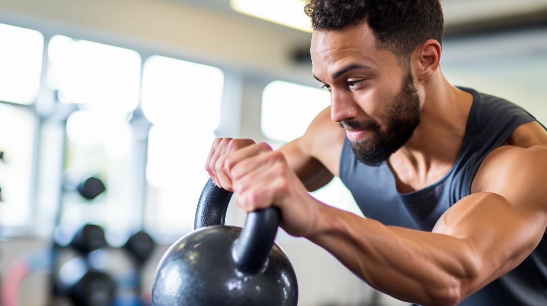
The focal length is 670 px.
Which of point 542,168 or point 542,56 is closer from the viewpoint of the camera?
point 542,168

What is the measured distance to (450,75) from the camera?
21.2 feet

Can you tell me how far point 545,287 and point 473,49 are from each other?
15.2ft

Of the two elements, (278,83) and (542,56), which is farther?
(278,83)

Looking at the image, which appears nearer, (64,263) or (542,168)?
(542,168)

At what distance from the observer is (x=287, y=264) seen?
1.12 m

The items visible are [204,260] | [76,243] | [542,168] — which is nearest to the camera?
[204,260]

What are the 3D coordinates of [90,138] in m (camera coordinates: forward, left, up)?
(5.76, 1.56, 0.12)

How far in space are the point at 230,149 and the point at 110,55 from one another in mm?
5044

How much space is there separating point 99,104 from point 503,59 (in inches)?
137

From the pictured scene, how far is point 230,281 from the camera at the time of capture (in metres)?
1.03

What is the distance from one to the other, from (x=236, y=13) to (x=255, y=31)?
40cm

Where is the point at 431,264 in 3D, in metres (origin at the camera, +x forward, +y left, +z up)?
(1.01, -0.24, -0.17)

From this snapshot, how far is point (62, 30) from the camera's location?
549cm

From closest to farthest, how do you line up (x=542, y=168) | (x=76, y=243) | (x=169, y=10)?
(x=542, y=168)
(x=76, y=243)
(x=169, y=10)

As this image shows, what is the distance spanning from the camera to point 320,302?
7040mm

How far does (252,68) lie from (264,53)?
0.22m

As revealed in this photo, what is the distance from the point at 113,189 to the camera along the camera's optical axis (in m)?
6.03

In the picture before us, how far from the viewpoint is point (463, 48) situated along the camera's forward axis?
5940 mm

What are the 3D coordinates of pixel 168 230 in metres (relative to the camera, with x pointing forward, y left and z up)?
(6.37, 1.00, -0.74)

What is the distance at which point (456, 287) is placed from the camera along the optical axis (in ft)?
3.39

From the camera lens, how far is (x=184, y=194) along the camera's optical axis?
6448mm

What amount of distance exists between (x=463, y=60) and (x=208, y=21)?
2377mm
